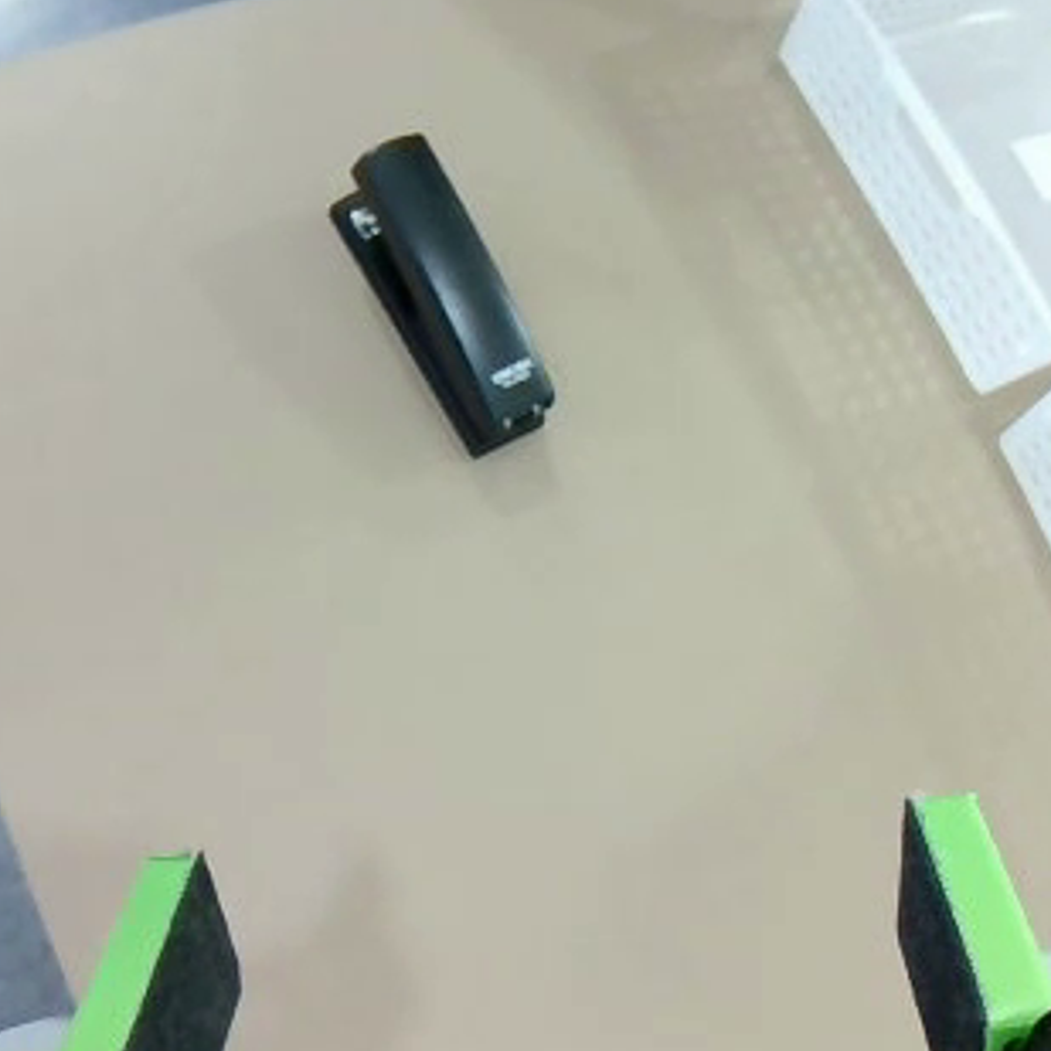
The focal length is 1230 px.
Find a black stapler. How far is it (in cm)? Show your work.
Position in the image: (409, 232)
Edges: (365, 153), (519, 433)
Span in pixels = √((519 − 365)² + (433 − 153)²) = 320 px
Physical span ≈ 11.7 cm
Distance from the camera = focal length × physical span / span in pixels = 1230 × 11.7 / 320 = 45.0 cm
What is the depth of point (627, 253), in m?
0.509
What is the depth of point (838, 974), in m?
0.434
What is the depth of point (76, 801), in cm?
40.5
